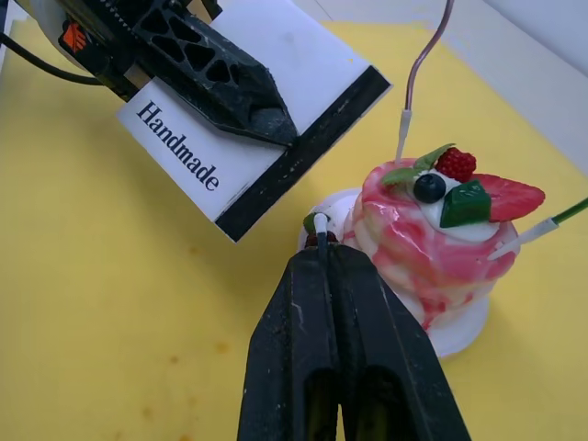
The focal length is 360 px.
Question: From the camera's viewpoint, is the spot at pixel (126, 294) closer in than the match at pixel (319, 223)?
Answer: No.

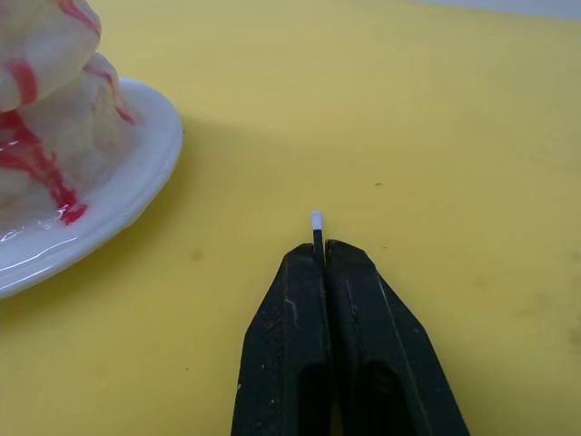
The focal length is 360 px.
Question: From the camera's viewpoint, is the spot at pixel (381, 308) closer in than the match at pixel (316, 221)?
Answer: Yes.

